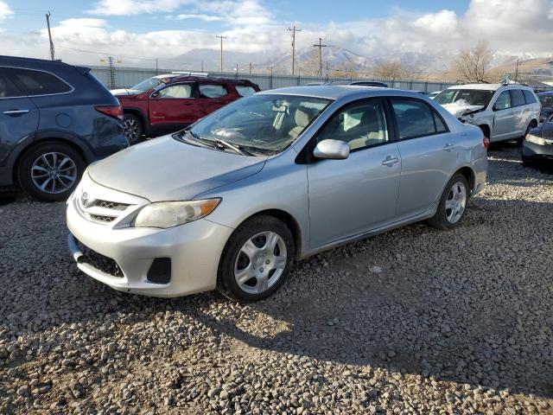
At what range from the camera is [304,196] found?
373cm

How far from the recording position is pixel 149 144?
438 cm

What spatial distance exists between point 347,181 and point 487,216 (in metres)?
3.01

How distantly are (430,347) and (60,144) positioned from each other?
487 cm

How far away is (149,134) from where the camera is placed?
1159cm

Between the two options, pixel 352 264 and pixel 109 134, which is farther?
pixel 109 134

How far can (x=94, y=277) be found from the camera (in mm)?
3367

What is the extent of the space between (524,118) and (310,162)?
34.9ft

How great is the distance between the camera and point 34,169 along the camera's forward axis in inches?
227

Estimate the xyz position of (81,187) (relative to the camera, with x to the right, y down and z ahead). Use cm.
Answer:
(-153, -16, 378)

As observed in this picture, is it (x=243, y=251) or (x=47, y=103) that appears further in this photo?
(x=47, y=103)

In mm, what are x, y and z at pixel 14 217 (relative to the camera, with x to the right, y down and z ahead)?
(-2930, 111, 5359)

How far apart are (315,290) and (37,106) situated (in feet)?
13.5

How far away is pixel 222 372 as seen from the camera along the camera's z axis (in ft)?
9.34

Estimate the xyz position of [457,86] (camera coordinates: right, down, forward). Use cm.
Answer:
(477, -317, 1263)

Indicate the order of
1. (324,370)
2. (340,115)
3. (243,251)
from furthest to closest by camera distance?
(340,115) → (243,251) → (324,370)

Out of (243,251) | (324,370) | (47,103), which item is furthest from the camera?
(47,103)

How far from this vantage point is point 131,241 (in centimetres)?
314

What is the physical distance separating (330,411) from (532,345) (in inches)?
64.5

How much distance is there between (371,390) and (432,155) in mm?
2857

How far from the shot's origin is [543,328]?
11.5ft

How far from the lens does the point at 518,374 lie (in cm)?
298

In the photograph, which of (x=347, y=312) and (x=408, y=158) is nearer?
(x=347, y=312)
